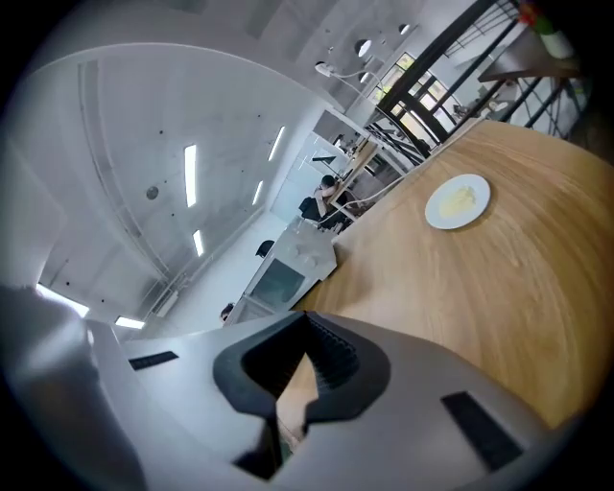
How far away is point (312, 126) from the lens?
4092 mm

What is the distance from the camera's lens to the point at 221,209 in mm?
5048

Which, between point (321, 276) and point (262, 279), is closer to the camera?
point (321, 276)

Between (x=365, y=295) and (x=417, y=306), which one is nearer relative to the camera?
(x=417, y=306)

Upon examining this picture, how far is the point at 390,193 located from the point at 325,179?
1589 millimetres

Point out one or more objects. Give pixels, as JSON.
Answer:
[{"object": "plate", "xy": [457, 201]}]

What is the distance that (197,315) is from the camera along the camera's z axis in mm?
3710

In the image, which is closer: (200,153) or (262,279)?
(262,279)

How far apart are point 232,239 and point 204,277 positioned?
1758mm

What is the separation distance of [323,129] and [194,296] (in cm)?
708.0

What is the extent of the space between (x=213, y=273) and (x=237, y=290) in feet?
3.396

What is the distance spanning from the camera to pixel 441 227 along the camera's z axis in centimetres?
23.0

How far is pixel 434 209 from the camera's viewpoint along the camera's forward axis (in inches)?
10.66

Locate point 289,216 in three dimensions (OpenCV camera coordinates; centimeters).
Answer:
(-86.4, -124.9, 642.3)

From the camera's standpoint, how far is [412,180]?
1.390 ft

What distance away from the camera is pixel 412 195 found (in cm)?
38.5

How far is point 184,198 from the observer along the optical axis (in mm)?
2891

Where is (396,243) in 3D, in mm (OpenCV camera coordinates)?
(230, -3, 347)
